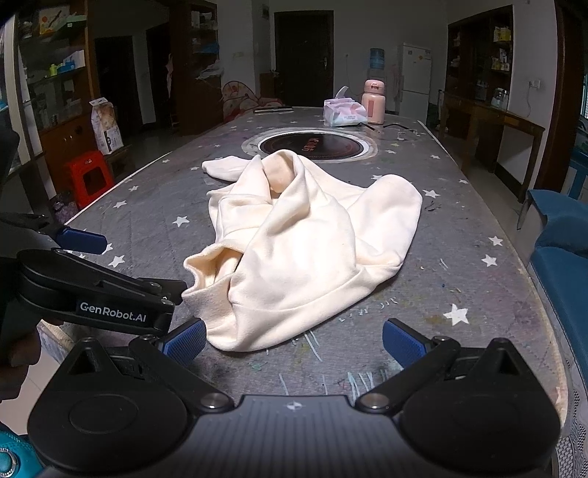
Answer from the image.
Question: Guess how far pixel [171, 347] is from the lens.
Answer: 0.09 metres

Question: Which of these is closer to the viewer: pixel [470, 88] or pixel [264, 147]?
Answer: Pixel [264, 147]

Question: I'd like the distance from the camera to pixel [335, 127].
Answer: 0.73 metres

Question: Compare the depth of pixel [498, 161] and pixel [282, 54]. Which is farther?
Answer: Pixel [282, 54]

Question: Pixel [367, 60] — depth?
Answer: 3.65 metres

Question: What's the 3D distance pixel [171, 347] to pixel [282, 54]?
Answer: 5.19 metres

